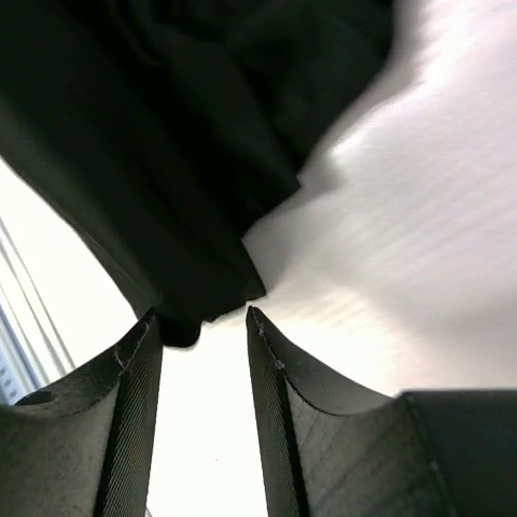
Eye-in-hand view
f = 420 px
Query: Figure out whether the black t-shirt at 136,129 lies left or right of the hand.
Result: Going by the photo, left.
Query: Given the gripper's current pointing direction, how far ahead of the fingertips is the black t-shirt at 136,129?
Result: Around 59 millimetres forward.
